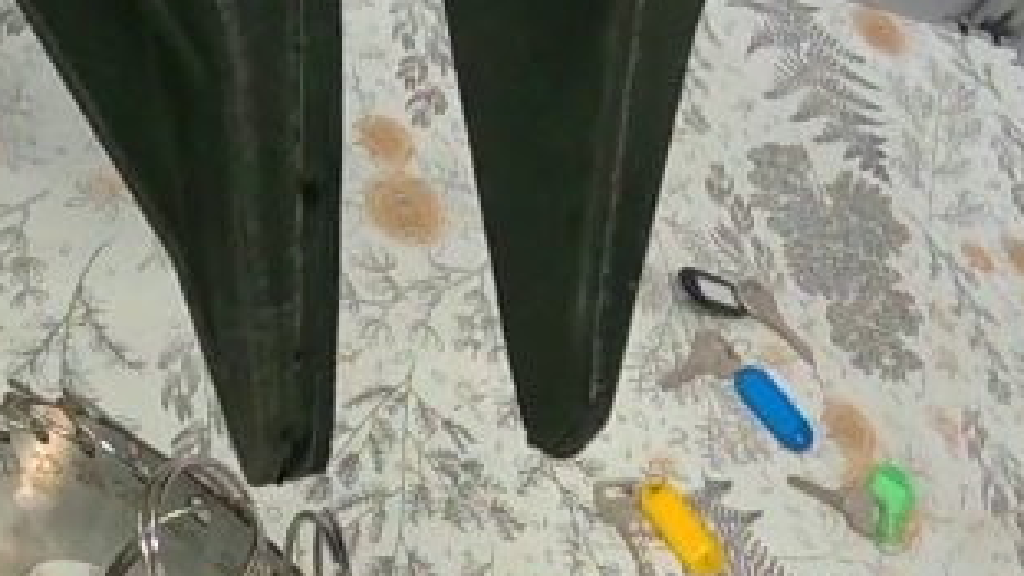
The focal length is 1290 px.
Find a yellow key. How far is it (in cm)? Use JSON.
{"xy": [663, 505], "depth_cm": 55.3}
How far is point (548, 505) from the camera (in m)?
0.536
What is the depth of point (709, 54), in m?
0.731
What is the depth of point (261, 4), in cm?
11.0
